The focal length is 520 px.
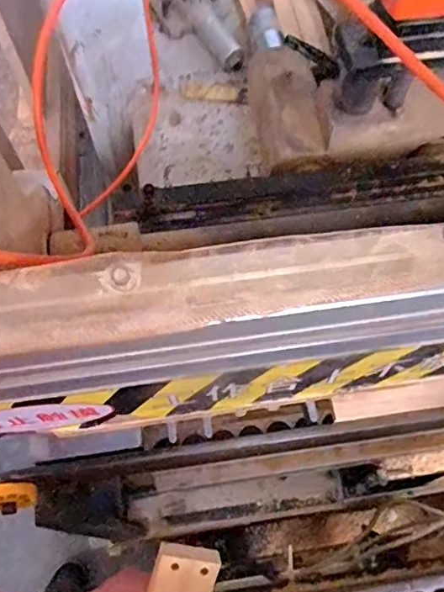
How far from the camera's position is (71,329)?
24.2cm

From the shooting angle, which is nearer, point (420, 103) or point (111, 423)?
point (111, 423)

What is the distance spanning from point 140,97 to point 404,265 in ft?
2.24

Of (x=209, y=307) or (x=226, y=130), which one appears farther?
(x=226, y=130)

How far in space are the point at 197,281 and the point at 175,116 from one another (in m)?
0.59

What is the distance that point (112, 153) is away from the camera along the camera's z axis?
0.92 meters

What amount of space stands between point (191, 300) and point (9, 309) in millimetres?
86

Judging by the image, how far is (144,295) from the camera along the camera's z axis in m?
0.25

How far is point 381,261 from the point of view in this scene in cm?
25.4

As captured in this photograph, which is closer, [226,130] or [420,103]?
[420,103]

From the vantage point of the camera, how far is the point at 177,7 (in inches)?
32.68

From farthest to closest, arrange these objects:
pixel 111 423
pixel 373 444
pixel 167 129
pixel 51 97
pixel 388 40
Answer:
pixel 51 97 → pixel 167 129 → pixel 373 444 → pixel 111 423 → pixel 388 40

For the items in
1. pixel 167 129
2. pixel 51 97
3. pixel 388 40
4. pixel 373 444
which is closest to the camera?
pixel 388 40

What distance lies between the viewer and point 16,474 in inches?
17.48

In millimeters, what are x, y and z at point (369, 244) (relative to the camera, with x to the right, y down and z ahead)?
(73, -25, 258)

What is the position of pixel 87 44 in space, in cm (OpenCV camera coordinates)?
(-18.5, -34.7, 73.4)

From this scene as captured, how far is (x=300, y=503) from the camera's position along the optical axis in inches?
33.44

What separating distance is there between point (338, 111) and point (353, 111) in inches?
0.59

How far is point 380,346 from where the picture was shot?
0.32 metres

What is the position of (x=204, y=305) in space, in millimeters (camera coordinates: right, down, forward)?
(-8, 5, 244)

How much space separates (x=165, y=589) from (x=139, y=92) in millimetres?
713

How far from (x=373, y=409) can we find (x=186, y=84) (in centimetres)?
57.4

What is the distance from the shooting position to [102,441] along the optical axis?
0.45 meters
